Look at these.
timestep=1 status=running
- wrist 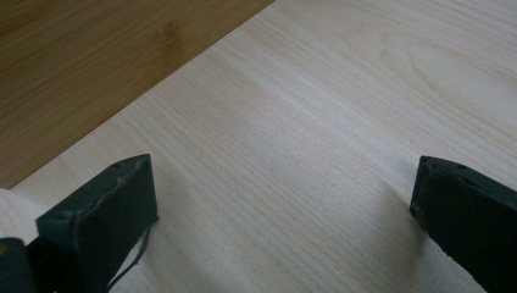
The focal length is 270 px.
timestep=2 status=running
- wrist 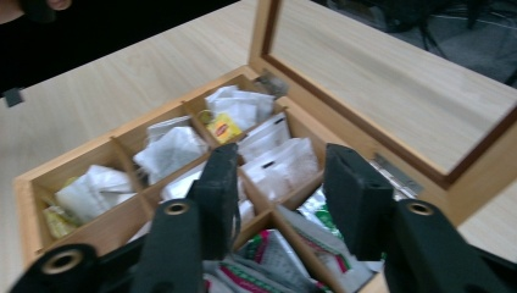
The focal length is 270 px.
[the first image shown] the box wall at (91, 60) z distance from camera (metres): 0.093
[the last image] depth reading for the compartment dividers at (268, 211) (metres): 0.175
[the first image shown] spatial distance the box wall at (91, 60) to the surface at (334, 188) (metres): 0.100
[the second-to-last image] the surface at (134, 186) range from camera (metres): 0.072
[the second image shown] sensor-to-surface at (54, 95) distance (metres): 0.398
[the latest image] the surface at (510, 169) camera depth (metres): 0.134
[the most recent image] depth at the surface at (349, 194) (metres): 0.073
